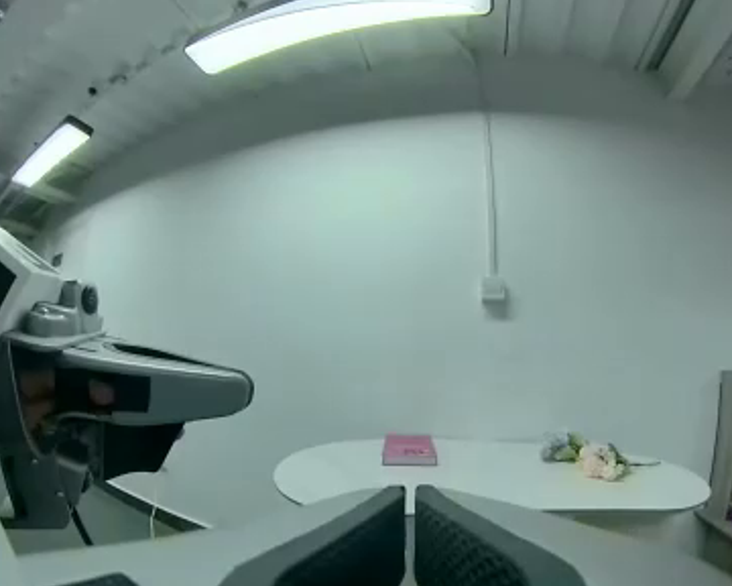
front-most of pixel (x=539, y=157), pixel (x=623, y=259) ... pixel (x=623, y=259)
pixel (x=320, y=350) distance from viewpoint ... 1212 millimeters
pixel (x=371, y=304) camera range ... 1181 millimeters
